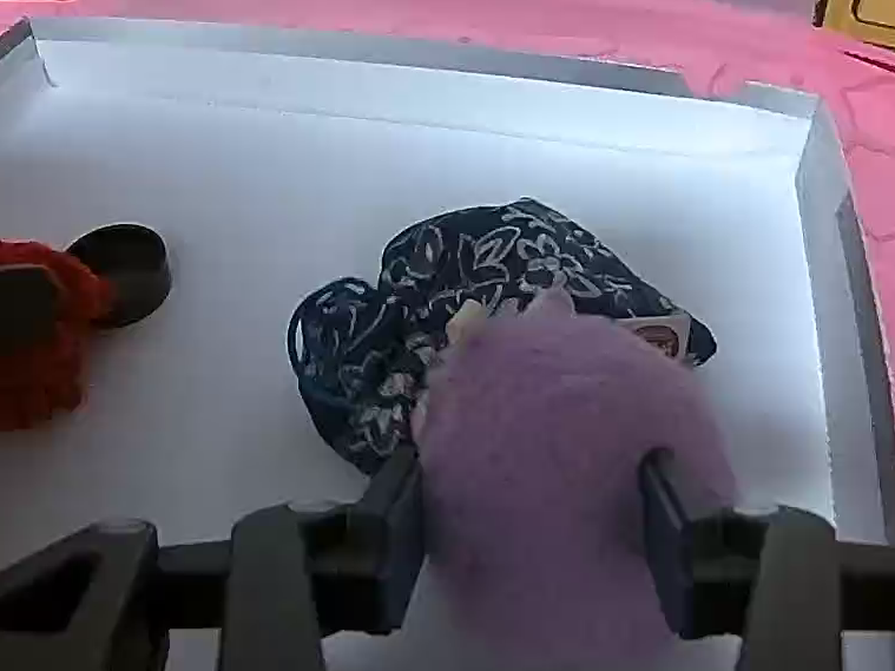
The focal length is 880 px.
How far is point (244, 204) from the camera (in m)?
0.26
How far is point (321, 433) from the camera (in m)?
0.19
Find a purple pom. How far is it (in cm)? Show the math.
Pixel: (545, 409)
Endpoints: (495, 643), (628, 330)
Size in the image = sqrt((628 - 495)^2 + (643 - 330)^2) = 340 px
True size: about 5.5 cm
Distance from the camera = focal length * true size / size in the image = 880 * 5.5 / 340 = 14.2 cm
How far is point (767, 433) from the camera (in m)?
0.21
